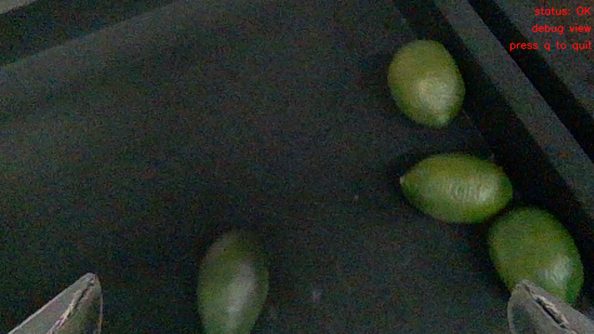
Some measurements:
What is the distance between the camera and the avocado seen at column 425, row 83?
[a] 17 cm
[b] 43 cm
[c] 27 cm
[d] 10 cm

[b] 43 cm

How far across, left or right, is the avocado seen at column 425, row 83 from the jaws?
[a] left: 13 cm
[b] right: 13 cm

[b] right: 13 cm

